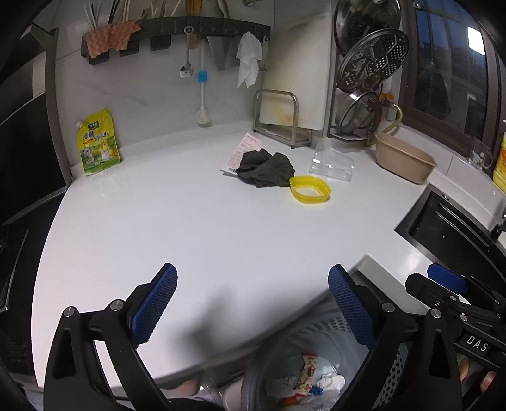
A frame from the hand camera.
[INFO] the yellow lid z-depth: 36 cm
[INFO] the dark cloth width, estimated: 12 cm
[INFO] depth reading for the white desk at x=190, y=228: 27 cm
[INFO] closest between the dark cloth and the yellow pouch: the dark cloth
